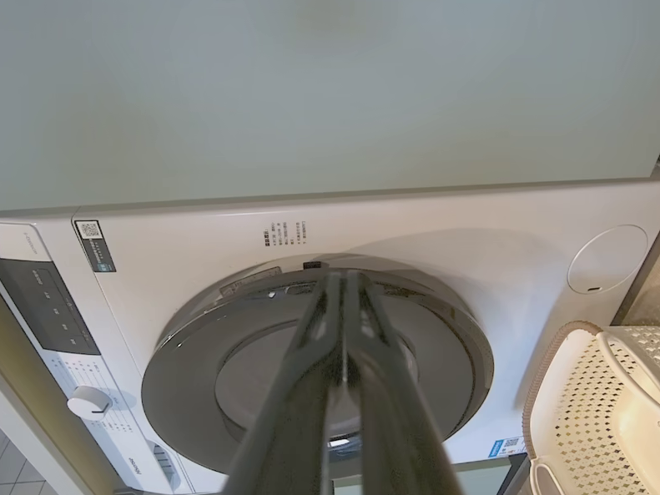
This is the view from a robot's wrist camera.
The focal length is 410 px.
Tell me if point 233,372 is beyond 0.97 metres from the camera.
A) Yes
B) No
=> B) No
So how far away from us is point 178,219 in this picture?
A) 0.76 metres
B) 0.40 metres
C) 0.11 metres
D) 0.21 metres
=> B) 0.40 metres
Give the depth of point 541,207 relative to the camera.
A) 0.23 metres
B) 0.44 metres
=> B) 0.44 metres
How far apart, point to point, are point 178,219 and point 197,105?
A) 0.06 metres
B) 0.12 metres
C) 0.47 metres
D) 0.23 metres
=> B) 0.12 metres
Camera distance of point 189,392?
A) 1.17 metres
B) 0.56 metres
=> B) 0.56 metres
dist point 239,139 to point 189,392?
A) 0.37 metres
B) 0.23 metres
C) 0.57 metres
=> A) 0.37 metres
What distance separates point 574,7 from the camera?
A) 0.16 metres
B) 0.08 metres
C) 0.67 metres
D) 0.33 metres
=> D) 0.33 metres
